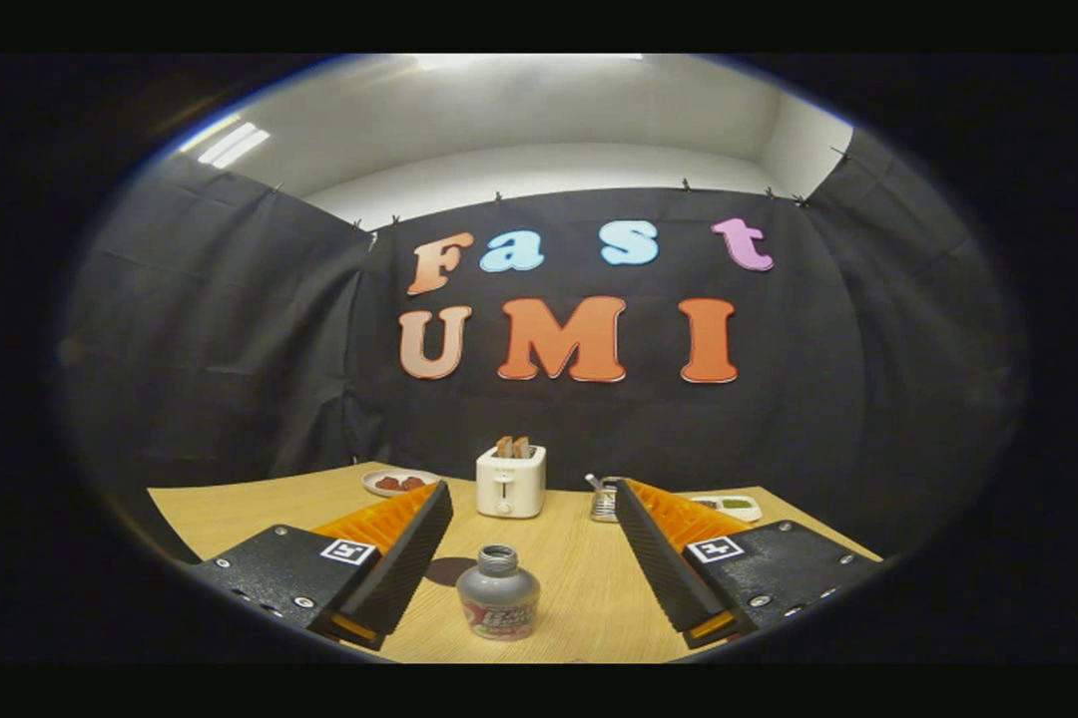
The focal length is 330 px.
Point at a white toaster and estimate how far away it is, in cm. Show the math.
Location: (509, 477)
Edge pixels: (476, 481), (545, 481)
Size in pixels = 545 − 476 = 69 px
Real size ≈ 14.7 cm
Distance from the camera = focal length × real size ÷ size in pixels = 330 × 14.7 ÷ 69 = 70.3 cm
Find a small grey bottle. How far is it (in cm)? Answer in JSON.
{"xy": [496, 584], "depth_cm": 22.7}
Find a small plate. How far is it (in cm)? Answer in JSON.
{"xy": [398, 475], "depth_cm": 90.1}
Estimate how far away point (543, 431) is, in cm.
95.8
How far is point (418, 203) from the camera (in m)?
1.550
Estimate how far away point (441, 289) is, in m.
1.127
